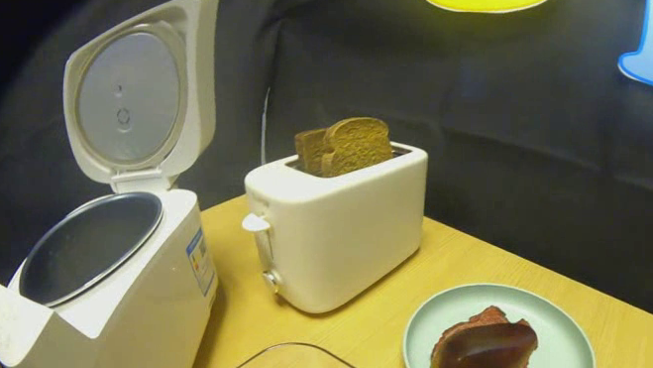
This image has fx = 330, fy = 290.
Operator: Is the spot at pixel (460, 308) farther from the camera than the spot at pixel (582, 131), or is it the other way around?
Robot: the spot at pixel (582, 131)
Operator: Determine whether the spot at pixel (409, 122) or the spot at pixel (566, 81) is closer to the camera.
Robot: the spot at pixel (566, 81)
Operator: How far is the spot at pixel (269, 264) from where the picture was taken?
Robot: 0.344 meters
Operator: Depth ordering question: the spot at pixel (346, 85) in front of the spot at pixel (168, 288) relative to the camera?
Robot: no
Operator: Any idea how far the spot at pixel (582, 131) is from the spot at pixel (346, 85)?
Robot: 0.444 meters
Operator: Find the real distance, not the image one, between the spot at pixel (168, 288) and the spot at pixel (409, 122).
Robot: 0.464 meters
